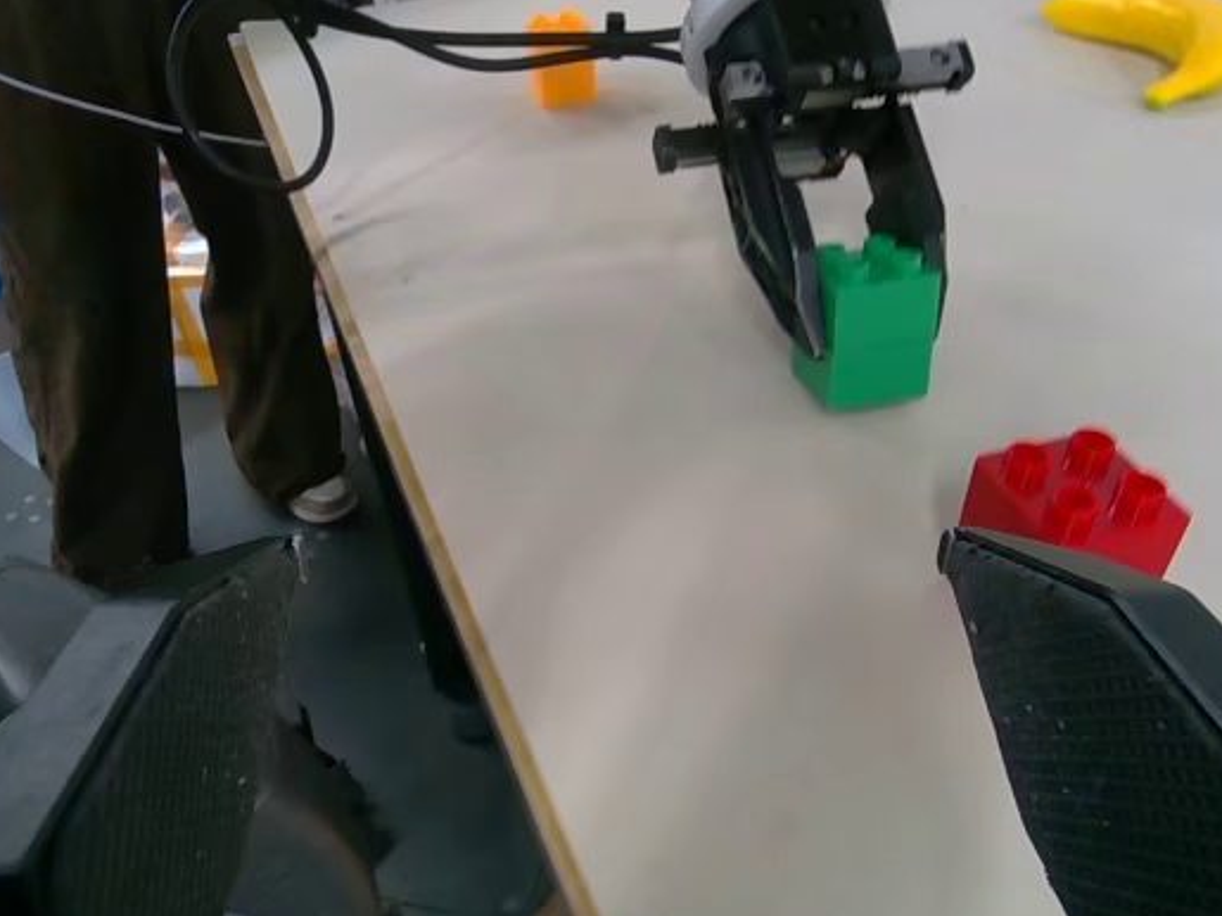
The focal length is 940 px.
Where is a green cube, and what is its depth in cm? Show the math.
Pixel: (879, 288)
Edges: (856, 410), (880, 238)
Span in the image = √((880 - 856)² + (410 - 238)²) = 174 px
True span ≈ 4.9 cm
Distance from the camera = focal length × true span / span in the image = 940 × 4.9 / 174 = 26.5 cm
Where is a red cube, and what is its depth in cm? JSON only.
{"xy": [1068, 490], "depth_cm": 19.5}
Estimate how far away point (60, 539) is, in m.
1.105
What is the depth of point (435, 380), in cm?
31.3
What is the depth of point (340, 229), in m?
0.410
